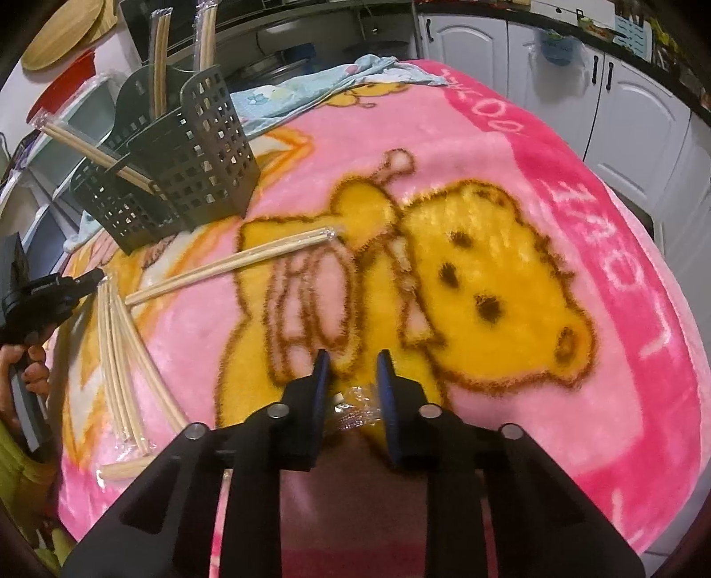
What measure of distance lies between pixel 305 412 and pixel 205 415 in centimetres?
8.3

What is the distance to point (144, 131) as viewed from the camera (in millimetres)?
124

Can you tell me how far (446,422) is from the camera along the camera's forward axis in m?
0.071

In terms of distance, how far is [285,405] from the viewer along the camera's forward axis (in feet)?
0.264

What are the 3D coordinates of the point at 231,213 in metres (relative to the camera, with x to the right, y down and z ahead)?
(-0.100, -0.065, 0.204)

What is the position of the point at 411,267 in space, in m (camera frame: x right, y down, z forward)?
(0.032, -0.013, 0.147)

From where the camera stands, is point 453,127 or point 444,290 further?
point 453,127

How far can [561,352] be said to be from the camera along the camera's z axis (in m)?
0.104

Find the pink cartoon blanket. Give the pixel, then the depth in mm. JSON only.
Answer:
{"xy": [556, 289], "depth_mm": 121}

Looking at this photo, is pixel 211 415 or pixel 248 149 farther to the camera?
pixel 248 149

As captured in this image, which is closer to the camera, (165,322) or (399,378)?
(399,378)

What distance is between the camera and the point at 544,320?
114 millimetres

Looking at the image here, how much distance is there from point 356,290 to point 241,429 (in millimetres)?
95

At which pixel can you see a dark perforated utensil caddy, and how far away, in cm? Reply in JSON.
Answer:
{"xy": [178, 165], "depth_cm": 15.6}

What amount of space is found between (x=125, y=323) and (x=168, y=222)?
99 mm

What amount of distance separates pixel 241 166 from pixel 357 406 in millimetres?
202

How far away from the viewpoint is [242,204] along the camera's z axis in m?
0.201

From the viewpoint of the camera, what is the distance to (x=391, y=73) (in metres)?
0.352

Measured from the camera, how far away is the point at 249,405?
12.2 cm
